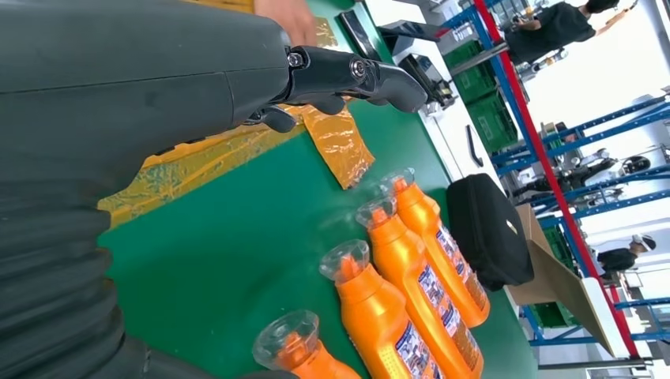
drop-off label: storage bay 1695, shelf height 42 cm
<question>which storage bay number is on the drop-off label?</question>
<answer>storage bay 1695</answer>
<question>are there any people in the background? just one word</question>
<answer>yes</answer>
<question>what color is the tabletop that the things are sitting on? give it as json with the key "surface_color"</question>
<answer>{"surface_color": "green"}</answer>
<question>In this picture, how far from the camera is the spot at (192,358)?</question>
<answer>~23.6 cm</answer>
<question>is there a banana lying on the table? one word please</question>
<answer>no</answer>
<question>Taking 80 cm as the threshold, is the bottle caps @ (344,261) beyond it from the camera?</question>
<answer>no</answer>
<question>What's the camera depth reading for the spot at (265,323)?</question>
<answer>~29.4 cm</answer>
